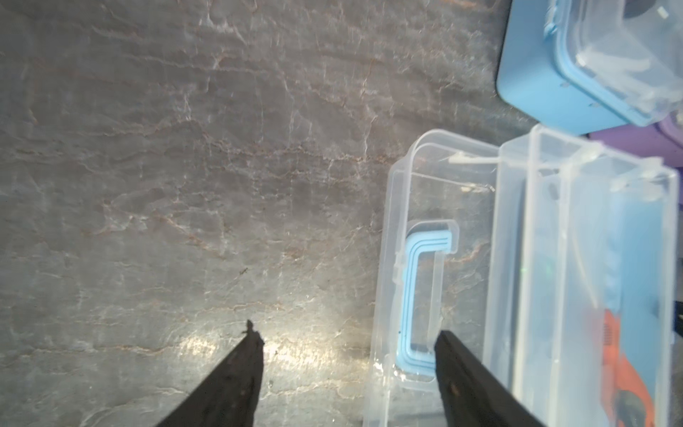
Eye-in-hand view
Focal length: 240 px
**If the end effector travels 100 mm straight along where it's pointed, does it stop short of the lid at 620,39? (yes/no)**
yes

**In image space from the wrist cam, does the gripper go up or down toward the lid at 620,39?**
up

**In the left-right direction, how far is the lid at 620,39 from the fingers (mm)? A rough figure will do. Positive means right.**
+226

